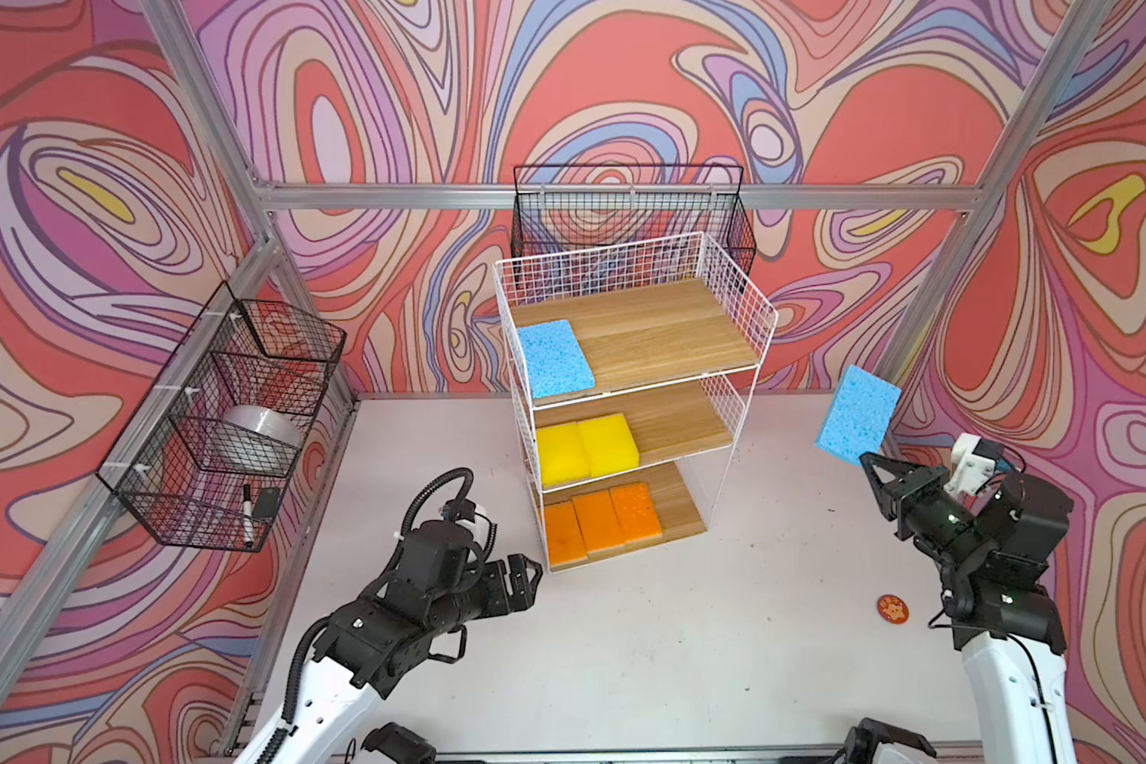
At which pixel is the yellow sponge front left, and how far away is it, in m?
(608, 442), 0.794 m
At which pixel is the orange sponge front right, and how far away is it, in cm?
(635, 506), 101.0 cm
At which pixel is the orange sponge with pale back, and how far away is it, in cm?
(567, 546), 96.2 cm
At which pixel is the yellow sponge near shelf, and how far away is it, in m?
(562, 457), 0.779 m
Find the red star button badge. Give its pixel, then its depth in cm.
(888, 605), 92.4 cm
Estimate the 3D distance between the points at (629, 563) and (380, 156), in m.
0.790
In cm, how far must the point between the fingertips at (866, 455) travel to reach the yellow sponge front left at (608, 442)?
34.3
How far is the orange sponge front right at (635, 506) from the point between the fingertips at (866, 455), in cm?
41.1
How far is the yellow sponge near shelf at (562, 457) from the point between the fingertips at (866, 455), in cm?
40.3
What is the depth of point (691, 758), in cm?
78.0
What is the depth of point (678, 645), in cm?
88.0
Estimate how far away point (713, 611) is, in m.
0.921
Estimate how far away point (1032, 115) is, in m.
0.831
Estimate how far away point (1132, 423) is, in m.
0.683
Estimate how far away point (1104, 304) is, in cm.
73.0
